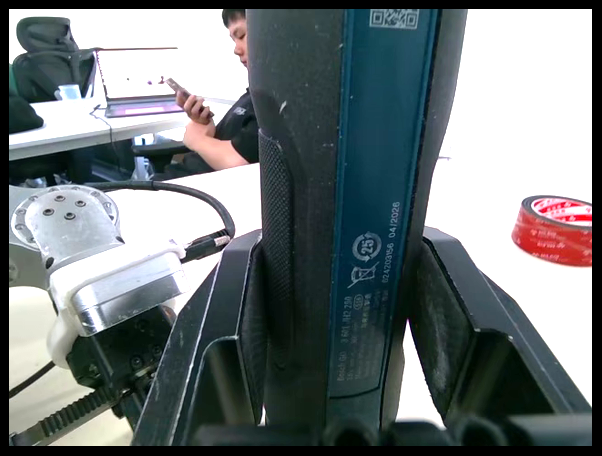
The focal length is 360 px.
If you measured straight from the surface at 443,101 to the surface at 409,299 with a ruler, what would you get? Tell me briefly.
Approximately 4.2 centimetres.
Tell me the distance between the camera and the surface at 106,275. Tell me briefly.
It's about 12.8 centimetres away.
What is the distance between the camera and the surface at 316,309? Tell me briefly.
Around 7.3 centimetres.
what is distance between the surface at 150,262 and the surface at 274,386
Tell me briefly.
Estimated: 7.9 centimetres.
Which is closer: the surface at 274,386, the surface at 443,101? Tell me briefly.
That would be the surface at 443,101.
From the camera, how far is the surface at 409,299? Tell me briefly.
I'd say 7.8 centimetres.
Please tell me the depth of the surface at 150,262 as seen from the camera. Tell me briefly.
About 14.1 centimetres from the camera.
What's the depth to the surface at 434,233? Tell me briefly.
Maybe 8.0 centimetres.
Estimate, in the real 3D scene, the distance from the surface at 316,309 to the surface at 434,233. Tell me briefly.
~3.2 centimetres
